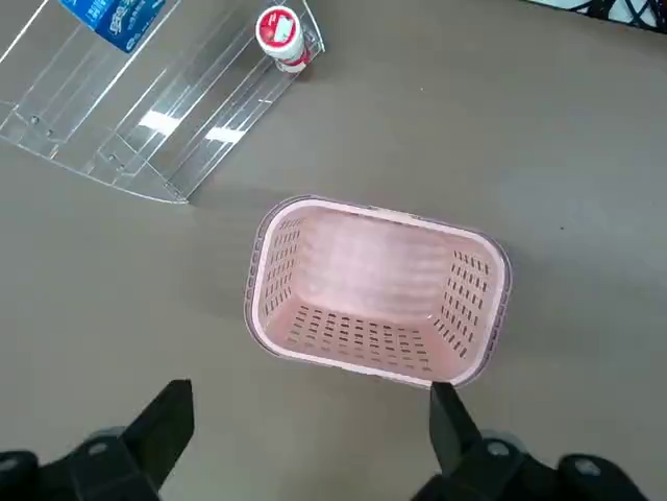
(1) Give me the range from the camera to point column 132, row 295. Answer in centimeters. Just the number.
Solution: 67.0
(2) Give me the depth of the pink basket at column 354, row 334. Answer in centimeters. Just the number.
Solution: 58.7
(3) What distance separates the small red-capped bottle at column 279, row 33 from the camera in centimeters? Just the number.
Solution: 48.3
(4) Tell me the distance between the small red-capped bottle at column 279, row 33 and point column 596, row 55. Answer in centimeters. Just the number.
Solution: 45.9
(5) Determine whether point column 136, row 142 is located at a distance greater than 80 cm from the camera. Return a boolean.
Solution: False
